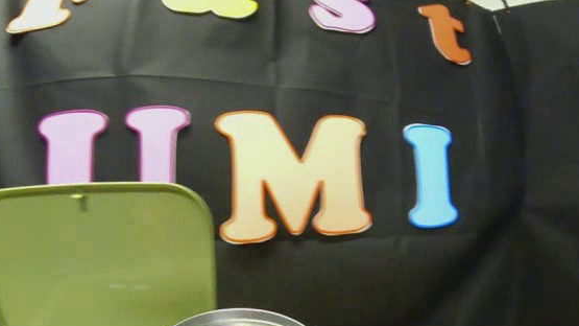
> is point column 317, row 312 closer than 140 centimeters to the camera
yes
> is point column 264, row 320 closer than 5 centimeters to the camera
no
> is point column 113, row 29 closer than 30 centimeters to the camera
no
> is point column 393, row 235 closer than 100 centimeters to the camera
yes
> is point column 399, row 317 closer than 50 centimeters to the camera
no
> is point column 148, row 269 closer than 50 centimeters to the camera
yes
